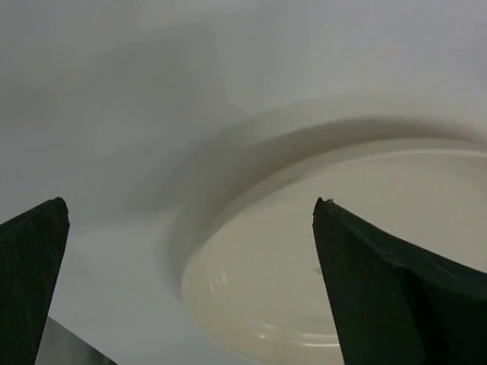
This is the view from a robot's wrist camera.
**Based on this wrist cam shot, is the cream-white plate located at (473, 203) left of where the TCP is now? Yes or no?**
No

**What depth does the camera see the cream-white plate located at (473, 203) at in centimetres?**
Roughly 20.7 centimetres.

